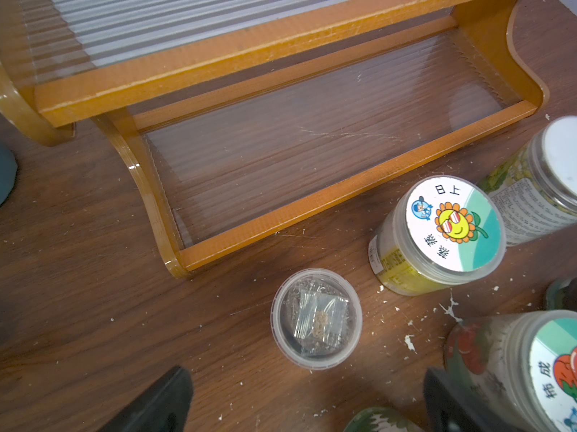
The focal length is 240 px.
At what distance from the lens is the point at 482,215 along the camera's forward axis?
0.18 metres

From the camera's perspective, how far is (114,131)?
0.728 feet

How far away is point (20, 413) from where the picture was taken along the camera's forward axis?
0.21 m

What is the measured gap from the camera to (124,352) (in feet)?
0.74

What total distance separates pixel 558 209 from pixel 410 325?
15.9cm

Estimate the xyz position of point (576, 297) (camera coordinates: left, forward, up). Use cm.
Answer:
(-28.1, 21.3, -7.3)

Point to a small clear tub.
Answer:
(315,317)

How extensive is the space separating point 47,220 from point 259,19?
0.946 ft

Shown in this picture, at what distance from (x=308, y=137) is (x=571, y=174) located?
0.822 feet

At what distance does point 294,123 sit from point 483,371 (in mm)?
308

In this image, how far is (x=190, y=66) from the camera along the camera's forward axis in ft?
0.44

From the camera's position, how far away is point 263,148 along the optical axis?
0.31 m

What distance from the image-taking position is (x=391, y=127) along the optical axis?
325mm

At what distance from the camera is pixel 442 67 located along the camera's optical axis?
0.37 m

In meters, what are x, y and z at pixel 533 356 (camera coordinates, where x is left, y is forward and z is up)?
(-0.162, 0.144, -0.087)

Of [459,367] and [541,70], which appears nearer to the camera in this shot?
[459,367]

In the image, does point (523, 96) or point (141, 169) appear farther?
point (523, 96)
